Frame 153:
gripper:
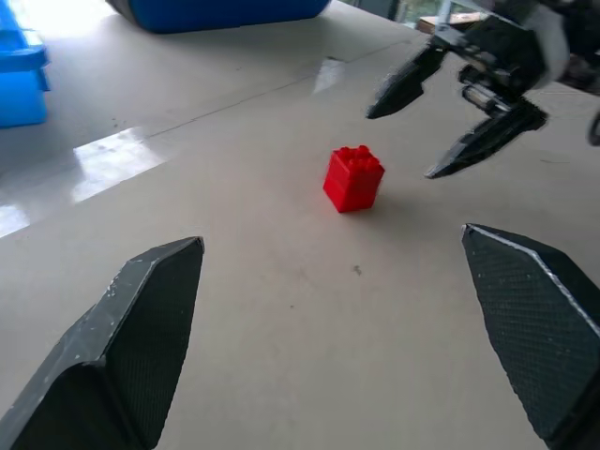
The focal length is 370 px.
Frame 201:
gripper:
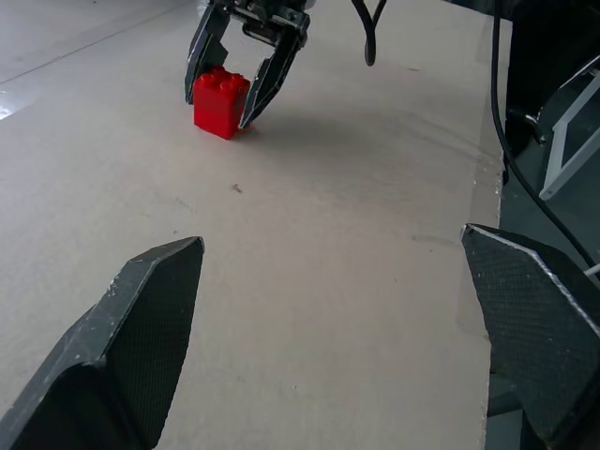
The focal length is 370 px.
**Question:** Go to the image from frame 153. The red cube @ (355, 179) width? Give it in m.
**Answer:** The real width of the red cube @ (355, 179) is roughly 0.041 metres.

